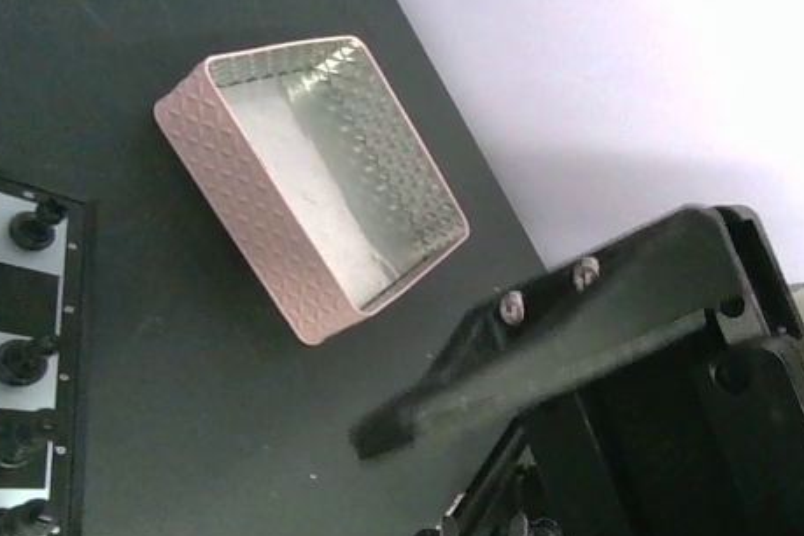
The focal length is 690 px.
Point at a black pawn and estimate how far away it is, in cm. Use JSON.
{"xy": [32, 226], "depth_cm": 29.1}
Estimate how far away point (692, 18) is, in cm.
64.0
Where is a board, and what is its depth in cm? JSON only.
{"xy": [16, 295], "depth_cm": 28.4}
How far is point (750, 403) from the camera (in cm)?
13.8
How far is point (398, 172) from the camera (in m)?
0.54
